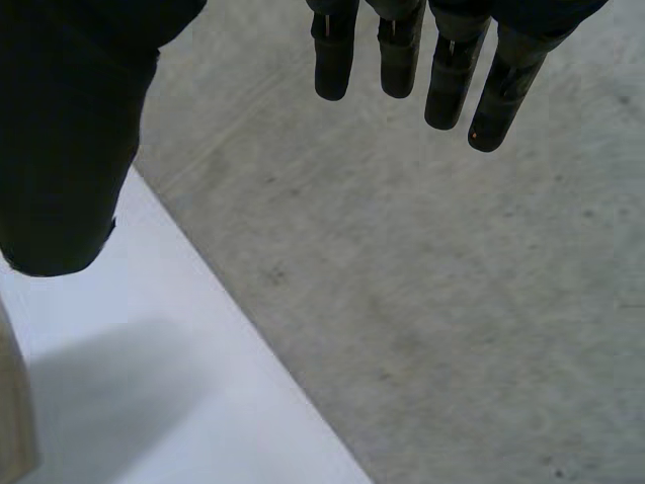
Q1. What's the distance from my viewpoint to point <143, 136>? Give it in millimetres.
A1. approx. 595 mm

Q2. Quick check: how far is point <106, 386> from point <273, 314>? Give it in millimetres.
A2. approx. 301 mm

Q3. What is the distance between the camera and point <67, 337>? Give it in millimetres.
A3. approx. 282 mm

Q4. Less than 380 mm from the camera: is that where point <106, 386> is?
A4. yes

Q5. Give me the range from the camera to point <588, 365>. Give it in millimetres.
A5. approx. 510 mm

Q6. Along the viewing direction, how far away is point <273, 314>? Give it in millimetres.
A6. approx. 571 mm

